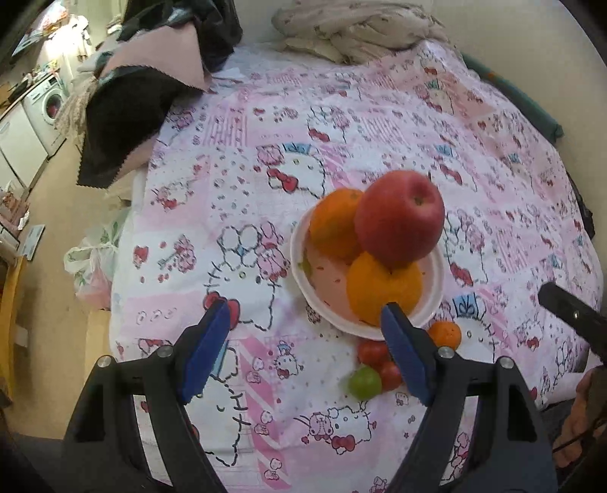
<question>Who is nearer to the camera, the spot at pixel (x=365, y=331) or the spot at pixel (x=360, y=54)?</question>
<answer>spot at pixel (x=365, y=331)</answer>
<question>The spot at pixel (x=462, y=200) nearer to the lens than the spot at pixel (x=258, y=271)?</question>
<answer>no</answer>
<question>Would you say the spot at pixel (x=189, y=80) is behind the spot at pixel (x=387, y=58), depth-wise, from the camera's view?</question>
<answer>no</answer>
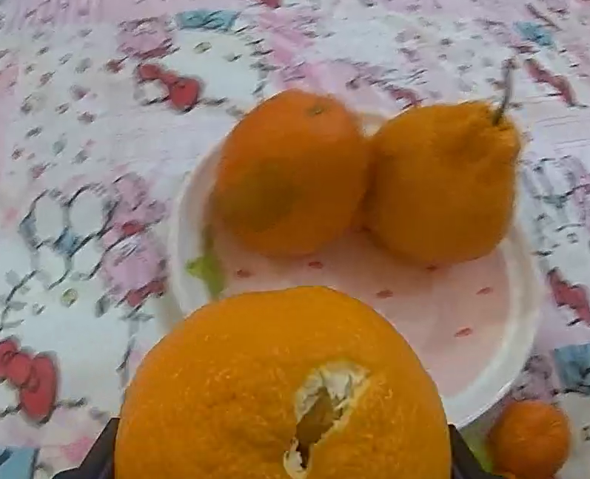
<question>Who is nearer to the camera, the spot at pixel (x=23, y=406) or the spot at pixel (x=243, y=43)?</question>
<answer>spot at pixel (x=23, y=406)</answer>
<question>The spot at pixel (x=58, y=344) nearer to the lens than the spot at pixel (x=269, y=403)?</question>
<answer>no</answer>
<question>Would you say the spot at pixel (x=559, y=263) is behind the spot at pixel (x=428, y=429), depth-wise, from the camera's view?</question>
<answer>yes</answer>
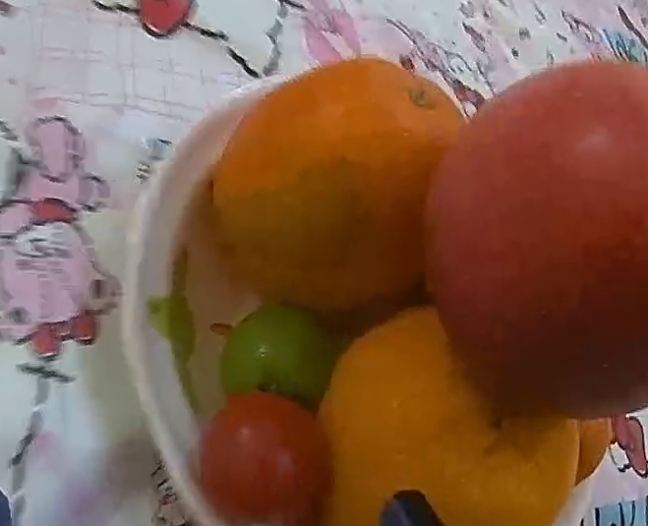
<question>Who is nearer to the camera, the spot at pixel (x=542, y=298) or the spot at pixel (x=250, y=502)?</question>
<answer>spot at pixel (x=542, y=298)</answer>
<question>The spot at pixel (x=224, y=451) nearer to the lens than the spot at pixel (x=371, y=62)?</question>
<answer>yes</answer>
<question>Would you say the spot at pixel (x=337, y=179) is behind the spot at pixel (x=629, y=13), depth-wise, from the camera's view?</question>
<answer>no</answer>
